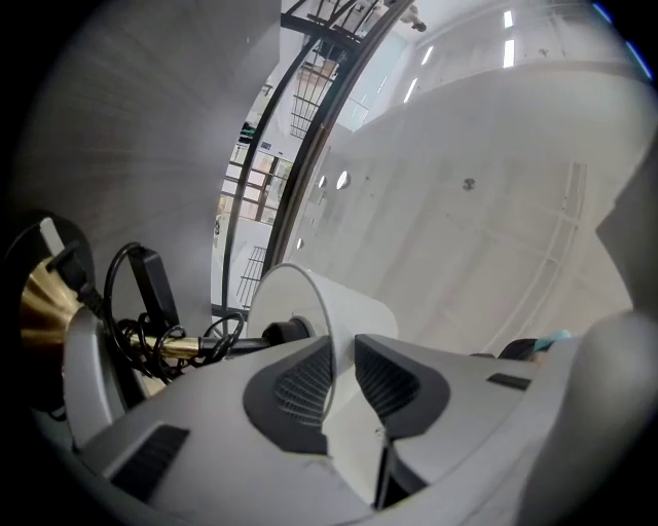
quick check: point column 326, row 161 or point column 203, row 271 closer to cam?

Point column 203, row 271

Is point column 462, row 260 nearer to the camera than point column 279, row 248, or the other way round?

Point column 279, row 248

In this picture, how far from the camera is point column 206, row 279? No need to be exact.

0.5 metres

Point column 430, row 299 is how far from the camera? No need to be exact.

2.4 metres

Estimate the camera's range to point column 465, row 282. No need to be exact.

1.9 metres

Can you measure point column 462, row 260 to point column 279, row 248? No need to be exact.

2.6 metres

